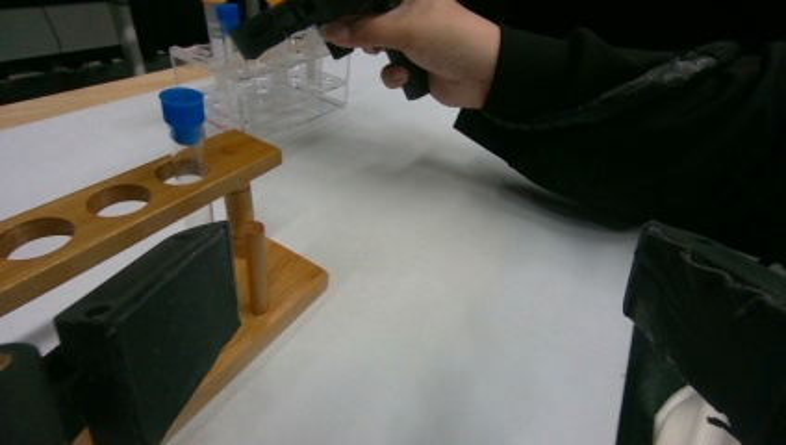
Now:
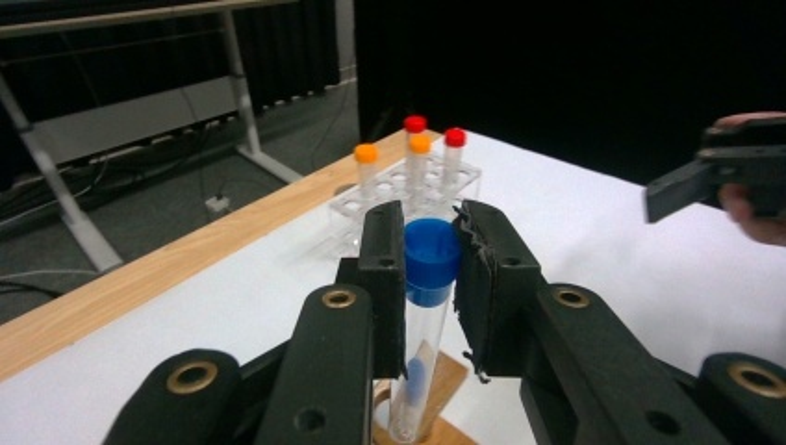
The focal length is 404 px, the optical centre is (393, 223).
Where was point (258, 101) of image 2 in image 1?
[151, 44]
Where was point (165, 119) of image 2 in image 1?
[21, 43]
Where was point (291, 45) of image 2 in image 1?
out of view
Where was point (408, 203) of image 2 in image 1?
[264, 58]
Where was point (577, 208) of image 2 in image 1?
hidden
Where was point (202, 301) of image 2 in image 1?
[3, 153]
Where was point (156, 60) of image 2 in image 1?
out of view
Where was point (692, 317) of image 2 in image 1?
hidden
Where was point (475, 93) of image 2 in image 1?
hidden
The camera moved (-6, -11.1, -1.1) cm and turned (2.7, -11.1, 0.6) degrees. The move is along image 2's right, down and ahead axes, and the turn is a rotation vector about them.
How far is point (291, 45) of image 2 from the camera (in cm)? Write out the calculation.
Match in image 1: out of view, so can't triangulate
Depth by eye ≈ 237.5 cm
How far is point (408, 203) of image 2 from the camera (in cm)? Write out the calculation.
Match in image 1: (264, 58)
Lens distortion: small
Without the rotation = (264, 58) rotated by (-2.7, 11.1, -0.6) degrees = (346, 87)
Disparity in y = 87 - 203 = -116 px
Pixels from centre = 87 - 223 = -136 px
Depth = (focal length × move down - pixels from centre × move ahead) / disparity = (404 × (-11.1) - (-136) × (-1.1)) / (-116) = (-4484.4 - 149.6) / (-116) = -4634 / (-116) = 39.9 cm
